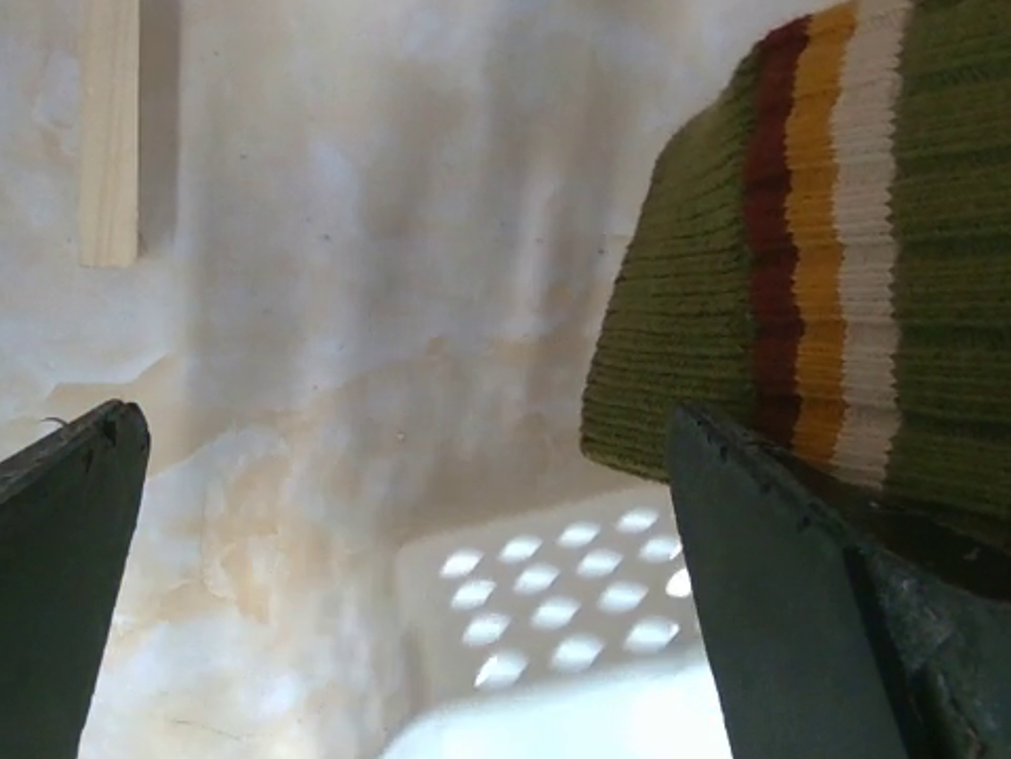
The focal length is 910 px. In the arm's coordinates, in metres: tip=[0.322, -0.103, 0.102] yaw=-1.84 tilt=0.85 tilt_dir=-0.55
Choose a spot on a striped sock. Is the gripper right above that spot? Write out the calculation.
Striped sock: pixel (969, 220)
Spot straight below the gripper: (300, 359)
Gap right in the image ≈ 0.049 m
Gap up in the image ≈ 0.032 m
Image right, in the arm's axes = (cos(yaw), sin(yaw)) = (cos(-1.84), sin(-1.84)) = (-0.266, -0.964)
Image up, in the arm's axes = (-sin(yaw), cos(yaw)) = (0.964, -0.266)
Move = gap right × image right + gap up × image up = 0.049 × (-0.266, -0.964) + 0.032 × (0.964, -0.266) = (0.018, -0.056) m
Target = tip + move = (0.322, -0.103) + (0.018, -0.056) = (0.340, -0.159) m
Length of the move = √(0.018² + (-0.056)²) = 0.059 m
Lined up (within 0.02 m)? 0.059 ≥ 0.02, so no
